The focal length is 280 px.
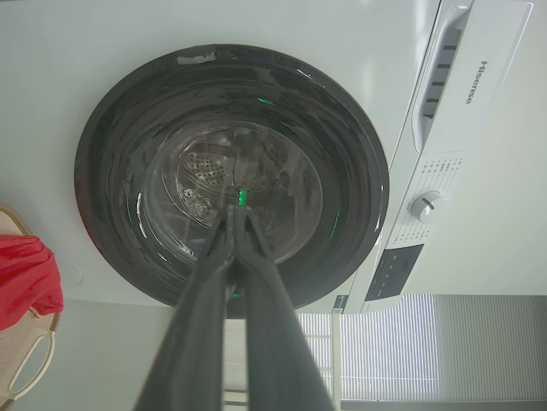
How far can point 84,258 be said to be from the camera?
0.562 m

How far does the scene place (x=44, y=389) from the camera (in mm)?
619

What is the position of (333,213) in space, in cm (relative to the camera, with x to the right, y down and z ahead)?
(9.8, 1.3, 47.4)

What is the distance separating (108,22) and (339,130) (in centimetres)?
33.7

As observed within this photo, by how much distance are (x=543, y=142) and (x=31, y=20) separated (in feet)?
2.847

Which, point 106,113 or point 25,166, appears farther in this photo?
point 25,166

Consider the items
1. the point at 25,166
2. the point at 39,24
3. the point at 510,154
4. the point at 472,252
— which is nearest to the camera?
the point at 39,24

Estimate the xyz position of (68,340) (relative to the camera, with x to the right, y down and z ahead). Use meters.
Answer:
(-0.572, 0.380, 0.715)

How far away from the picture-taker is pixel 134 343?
108.7 centimetres

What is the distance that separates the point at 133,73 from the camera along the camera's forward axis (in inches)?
13.10

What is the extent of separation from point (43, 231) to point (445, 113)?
2.478 ft

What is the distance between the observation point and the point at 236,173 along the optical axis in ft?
1.609

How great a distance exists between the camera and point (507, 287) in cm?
77.4

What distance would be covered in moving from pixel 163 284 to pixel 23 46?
0.446 meters

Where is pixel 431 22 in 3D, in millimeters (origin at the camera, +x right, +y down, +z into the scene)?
(195, -226, 350)

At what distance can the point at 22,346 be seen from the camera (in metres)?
0.452

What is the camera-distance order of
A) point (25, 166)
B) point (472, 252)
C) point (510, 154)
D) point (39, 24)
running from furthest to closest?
point (472, 252) → point (510, 154) → point (25, 166) → point (39, 24)

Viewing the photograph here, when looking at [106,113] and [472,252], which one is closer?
[106,113]

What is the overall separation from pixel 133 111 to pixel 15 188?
32.4 centimetres

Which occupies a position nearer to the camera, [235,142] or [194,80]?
[194,80]

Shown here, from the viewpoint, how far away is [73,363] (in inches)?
29.10

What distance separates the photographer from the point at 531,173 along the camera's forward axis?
57.6cm

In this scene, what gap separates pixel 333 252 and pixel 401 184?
0.522 feet
